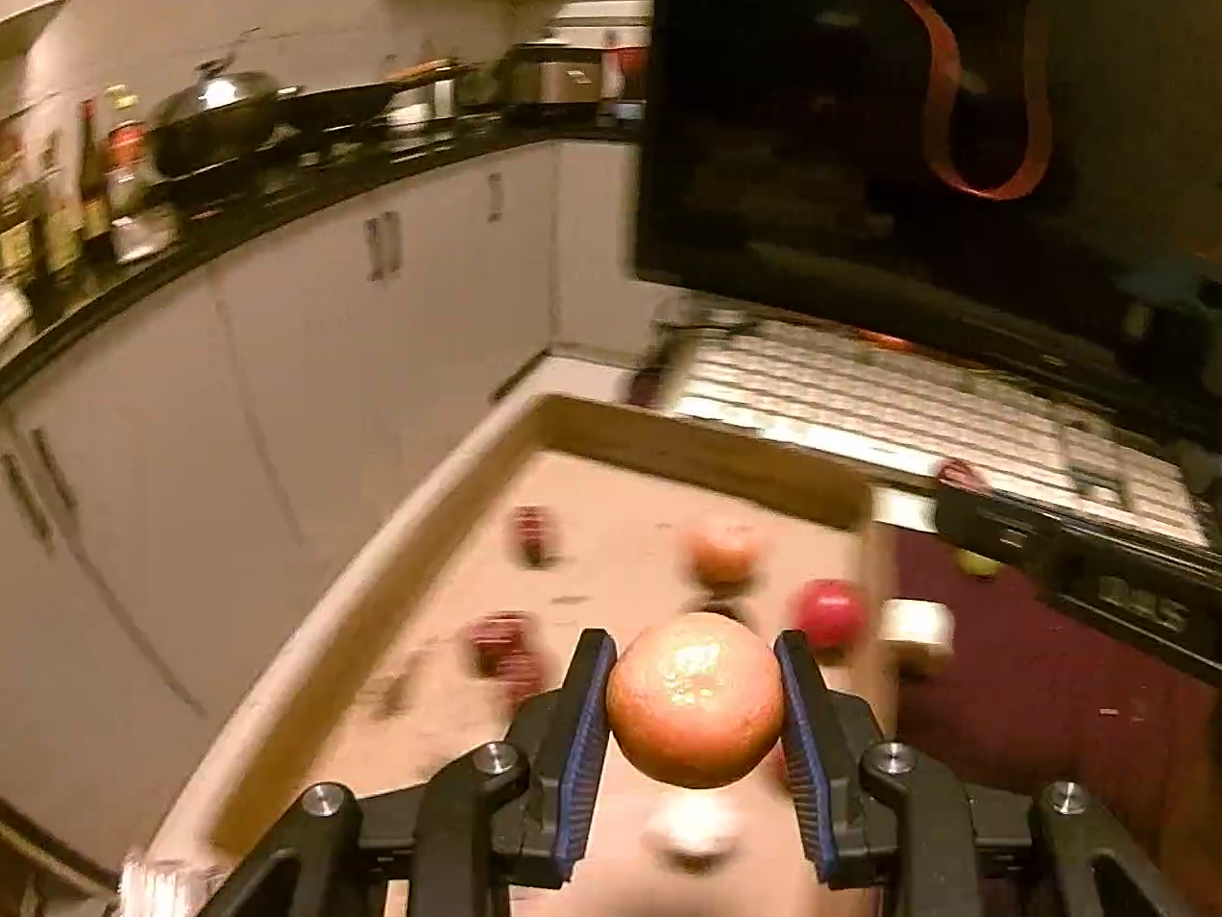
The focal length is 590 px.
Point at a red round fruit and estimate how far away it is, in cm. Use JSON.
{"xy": [828, 611], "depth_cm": 25.2}
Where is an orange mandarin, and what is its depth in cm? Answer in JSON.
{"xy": [696, 698], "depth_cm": 9.5}
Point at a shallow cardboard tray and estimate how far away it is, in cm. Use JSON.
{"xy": [661, 437], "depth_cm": 33.6}
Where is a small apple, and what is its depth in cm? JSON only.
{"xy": [725, 549], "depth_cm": 27.2}
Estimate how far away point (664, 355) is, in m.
0.453
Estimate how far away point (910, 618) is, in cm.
26.0
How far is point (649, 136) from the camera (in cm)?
37.4
